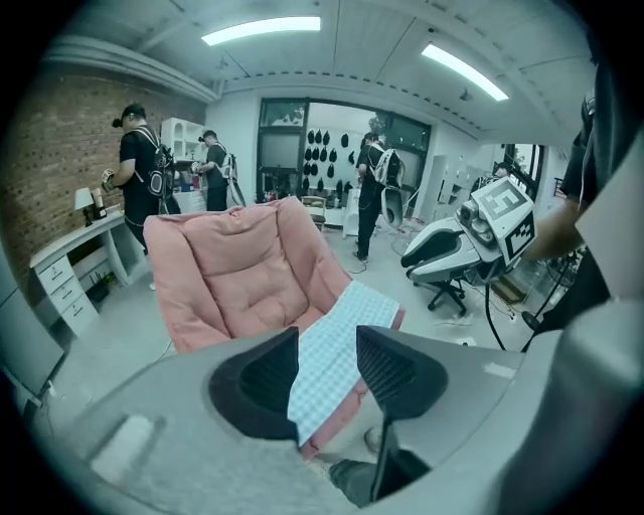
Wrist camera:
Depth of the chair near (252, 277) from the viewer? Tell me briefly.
Seen from the camera, the chair near (252, 277) lies at a depth of 56.7 cm.

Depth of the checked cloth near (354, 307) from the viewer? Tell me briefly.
Seen from the camera, the checked cloth near (354, 307) lies at a depth of 50.5 cm.

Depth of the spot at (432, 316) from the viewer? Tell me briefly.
Seen from the camera, the spot at (432, 316) lies at a depth of 120.8 cm.

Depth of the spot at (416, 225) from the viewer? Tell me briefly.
Seen from the camera, the spot at (416, 225) lies at a depth of 261.8 cm.

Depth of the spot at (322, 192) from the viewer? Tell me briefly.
Seen from the camera, the spot at (322, 192) lies at a depth of 323.6 cm.

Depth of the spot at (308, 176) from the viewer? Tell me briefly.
Seen from the camera, the spot at (308, 176) lies at a depth of 308.9 cm.

